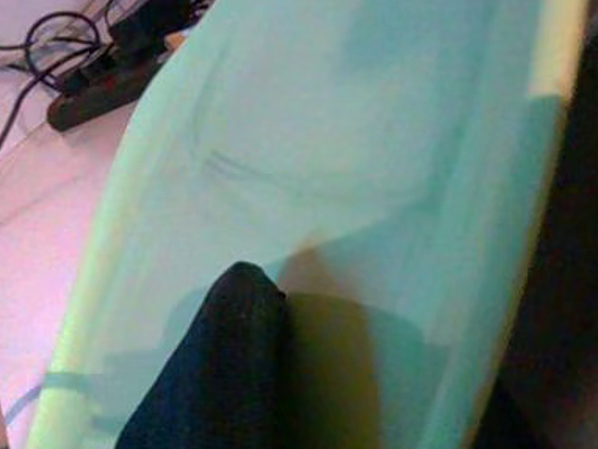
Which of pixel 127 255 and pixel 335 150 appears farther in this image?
pixel 127 255

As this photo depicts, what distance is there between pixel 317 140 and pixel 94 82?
0.58m

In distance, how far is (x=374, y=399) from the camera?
0.235ft

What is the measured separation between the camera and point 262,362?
0.07m

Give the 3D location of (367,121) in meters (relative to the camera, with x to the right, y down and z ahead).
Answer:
(0.012, -0.018, 0.112)

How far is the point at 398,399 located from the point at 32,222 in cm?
55.1

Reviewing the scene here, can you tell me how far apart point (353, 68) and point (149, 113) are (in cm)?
14.0

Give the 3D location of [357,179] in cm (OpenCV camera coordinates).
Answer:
(1.0, -0.8, 10.7)

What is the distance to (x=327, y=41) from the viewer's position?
5.34 inches

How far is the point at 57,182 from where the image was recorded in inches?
23.31

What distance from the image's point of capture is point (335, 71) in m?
0.13

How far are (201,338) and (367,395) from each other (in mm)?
21

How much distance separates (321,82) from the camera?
133mm

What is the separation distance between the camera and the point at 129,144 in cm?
25.2

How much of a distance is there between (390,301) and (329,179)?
0.132 feet

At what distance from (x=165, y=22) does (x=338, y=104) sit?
19.88 inches

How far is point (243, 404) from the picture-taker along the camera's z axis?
2.54 inches

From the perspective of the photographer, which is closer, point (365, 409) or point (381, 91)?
point (365, 409)

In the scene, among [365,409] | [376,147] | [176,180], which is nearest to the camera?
[365,409]

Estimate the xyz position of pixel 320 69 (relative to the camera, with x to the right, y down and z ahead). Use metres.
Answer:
(0.004, -0.033, 0.135)

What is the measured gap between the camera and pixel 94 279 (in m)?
0.24

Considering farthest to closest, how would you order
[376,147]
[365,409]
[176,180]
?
1. [176,180]
2. [376,147]
3. [365,409]

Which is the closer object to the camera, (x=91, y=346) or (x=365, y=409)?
(x=365, y=409)
